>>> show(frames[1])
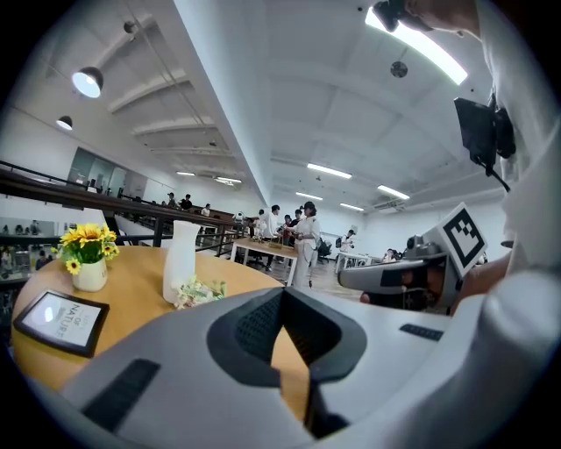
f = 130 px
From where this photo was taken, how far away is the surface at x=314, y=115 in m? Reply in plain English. 2.18 metres or so.
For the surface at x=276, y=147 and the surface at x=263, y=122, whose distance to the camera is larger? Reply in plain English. The surface at x=276, y=147, it's more distant.
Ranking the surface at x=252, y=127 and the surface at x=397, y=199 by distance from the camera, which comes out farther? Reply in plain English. Probably the surface at x=397, y=199.
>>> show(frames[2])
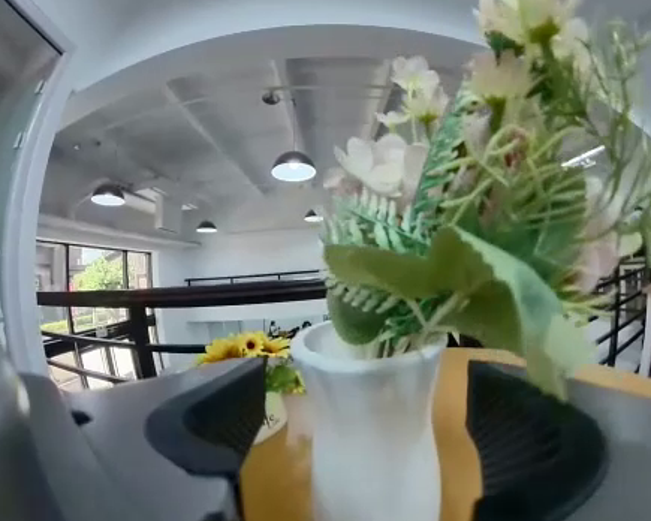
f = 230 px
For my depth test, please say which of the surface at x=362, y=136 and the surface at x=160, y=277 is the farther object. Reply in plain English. The surface at x=160, y=277 lies farther out.
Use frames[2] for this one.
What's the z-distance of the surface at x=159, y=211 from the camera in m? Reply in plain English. It's roughly 3.89 metres from the lens.
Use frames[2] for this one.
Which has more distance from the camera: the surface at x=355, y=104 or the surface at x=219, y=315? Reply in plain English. It would be the surface at x=219, y=315.
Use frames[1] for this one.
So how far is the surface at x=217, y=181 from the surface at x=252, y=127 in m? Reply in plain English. About 4.06 metres, straight-line.
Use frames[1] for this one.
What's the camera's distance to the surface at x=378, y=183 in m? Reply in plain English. Roughly 3.83 metres from the viewpoint.
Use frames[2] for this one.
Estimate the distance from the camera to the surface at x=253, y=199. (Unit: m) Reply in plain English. I'd say 5.62 metres.
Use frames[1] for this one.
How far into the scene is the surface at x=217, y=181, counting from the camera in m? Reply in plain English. Depth: 5.24 metres.
